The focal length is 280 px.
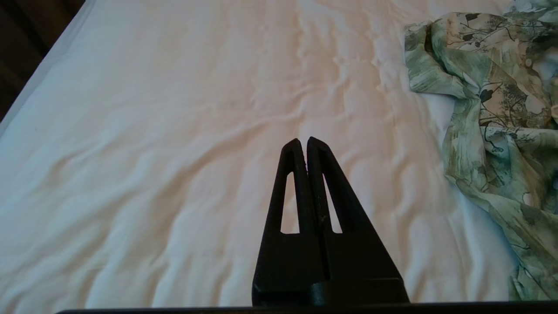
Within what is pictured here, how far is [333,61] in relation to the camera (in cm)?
47.1

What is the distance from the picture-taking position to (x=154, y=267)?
274mm

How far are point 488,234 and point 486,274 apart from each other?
4.8 cm

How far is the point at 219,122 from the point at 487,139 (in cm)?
33.7

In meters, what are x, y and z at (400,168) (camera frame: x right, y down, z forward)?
(0.153, 0.011, 0.352)

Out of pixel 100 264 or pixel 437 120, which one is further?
pixel 437 120

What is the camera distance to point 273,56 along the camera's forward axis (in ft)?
1.525

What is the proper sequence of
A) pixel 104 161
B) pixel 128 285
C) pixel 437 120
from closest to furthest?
pixel 128 285 → pixel 104 161 → pixel 437 120

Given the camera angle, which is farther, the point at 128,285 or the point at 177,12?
the point at 177,12

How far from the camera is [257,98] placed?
16.00 inches

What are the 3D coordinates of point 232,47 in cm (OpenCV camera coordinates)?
(-7.7, -18.6, 46.5)

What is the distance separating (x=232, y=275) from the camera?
27.5 centimetres

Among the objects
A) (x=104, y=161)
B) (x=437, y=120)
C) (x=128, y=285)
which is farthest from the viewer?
(x=437, y=120)

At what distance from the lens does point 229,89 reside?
0.413 meters

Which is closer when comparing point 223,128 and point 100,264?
point 100,264

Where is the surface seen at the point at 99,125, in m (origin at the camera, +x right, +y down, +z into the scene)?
(-0.228, -0.044, 0.355)

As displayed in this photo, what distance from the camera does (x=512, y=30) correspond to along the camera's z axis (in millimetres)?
442

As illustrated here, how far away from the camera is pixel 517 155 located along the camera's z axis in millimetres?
310

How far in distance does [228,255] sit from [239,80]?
258 mm

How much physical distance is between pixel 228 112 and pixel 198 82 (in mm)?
74

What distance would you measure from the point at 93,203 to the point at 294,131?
0.249 metres

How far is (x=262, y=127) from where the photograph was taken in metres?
0.377

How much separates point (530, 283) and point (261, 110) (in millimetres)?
354
